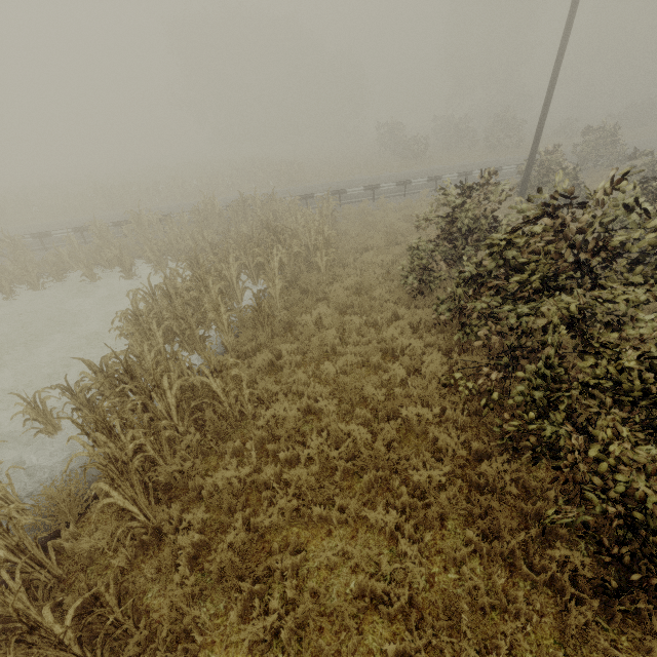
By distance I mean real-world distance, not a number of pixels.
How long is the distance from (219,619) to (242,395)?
3.13 m

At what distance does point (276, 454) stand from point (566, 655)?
4.10m

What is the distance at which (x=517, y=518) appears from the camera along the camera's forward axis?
179 inches

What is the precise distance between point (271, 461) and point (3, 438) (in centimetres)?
649

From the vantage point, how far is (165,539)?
436cm

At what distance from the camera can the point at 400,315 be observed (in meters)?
8.81

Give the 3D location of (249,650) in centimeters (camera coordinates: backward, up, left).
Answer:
(-367, -360, 88)

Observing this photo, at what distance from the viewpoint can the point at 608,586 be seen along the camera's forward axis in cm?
333

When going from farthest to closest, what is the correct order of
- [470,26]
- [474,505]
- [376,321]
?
[470,26], [376,321], [474,505]

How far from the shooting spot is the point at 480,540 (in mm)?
4168

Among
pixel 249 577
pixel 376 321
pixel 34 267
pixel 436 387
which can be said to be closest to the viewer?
pixel 249 577

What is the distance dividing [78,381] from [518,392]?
26.0 feet

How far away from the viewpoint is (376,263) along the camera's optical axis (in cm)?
1149

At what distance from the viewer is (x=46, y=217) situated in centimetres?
2477

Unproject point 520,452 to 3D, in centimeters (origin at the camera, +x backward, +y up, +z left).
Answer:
(-534, -201, -313)

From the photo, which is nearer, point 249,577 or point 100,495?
point 249,577

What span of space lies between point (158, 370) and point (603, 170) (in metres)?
25.5

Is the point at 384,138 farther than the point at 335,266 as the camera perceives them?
Yes

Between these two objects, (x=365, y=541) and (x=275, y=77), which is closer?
(x=365, y=541)

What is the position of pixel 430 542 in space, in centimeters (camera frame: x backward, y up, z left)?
(-440, -287, -137)

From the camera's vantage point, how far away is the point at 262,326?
819cm
